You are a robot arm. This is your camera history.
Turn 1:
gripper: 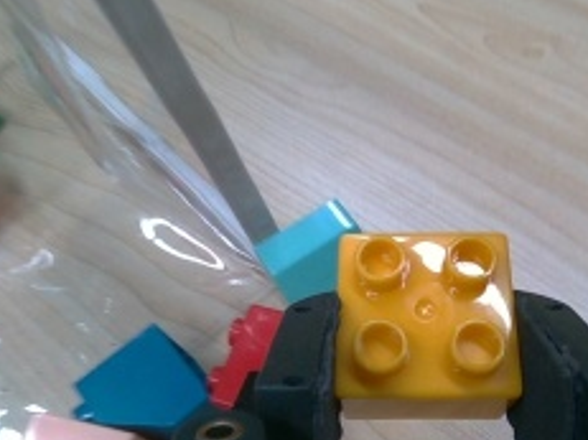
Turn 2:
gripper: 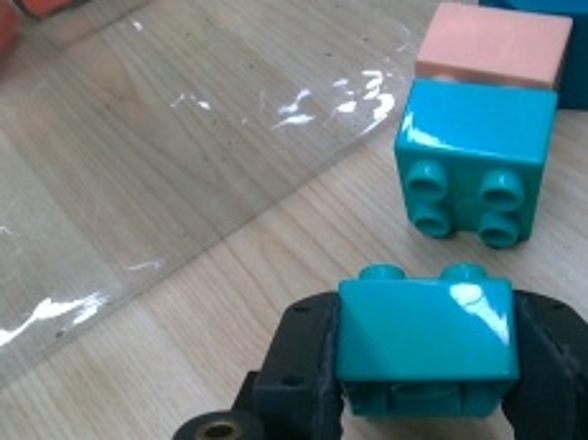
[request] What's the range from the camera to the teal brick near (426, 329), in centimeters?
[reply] 8.6
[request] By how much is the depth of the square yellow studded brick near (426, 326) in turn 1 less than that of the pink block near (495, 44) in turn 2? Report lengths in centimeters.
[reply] 2.9
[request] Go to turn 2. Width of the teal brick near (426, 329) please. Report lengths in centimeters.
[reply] 2.7
